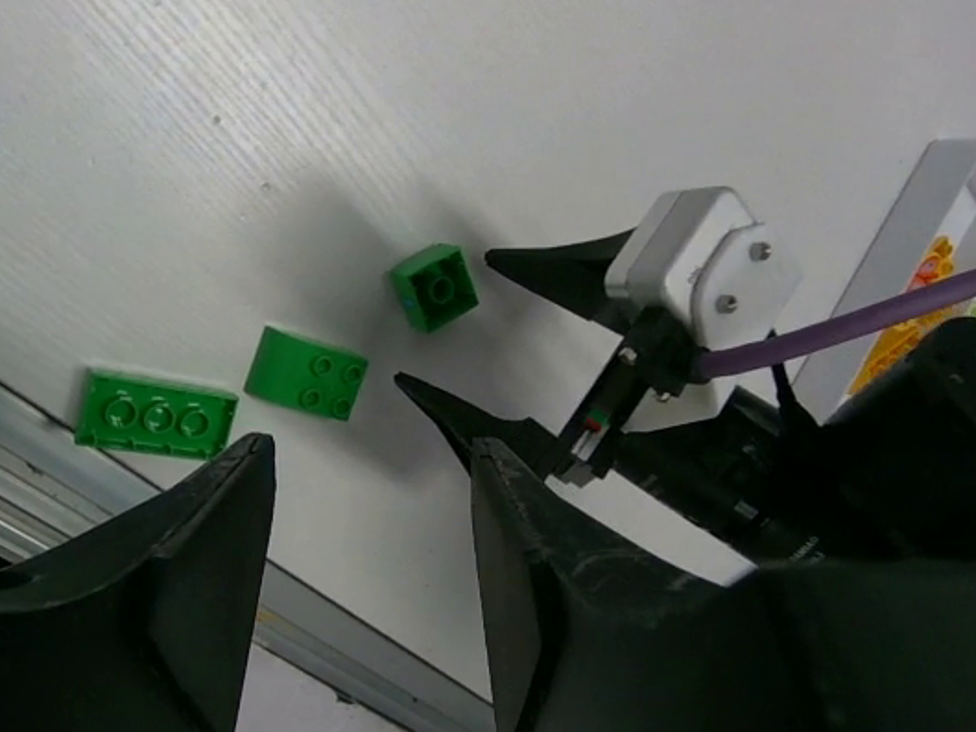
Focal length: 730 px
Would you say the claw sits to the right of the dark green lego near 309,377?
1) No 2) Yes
2) Yes
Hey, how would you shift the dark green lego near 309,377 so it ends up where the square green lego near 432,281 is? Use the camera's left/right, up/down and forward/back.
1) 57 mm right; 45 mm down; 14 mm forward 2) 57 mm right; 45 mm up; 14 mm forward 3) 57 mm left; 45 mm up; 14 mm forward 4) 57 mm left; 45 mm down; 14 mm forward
2) 57 mm right; 45 mm up; 14 mm forward
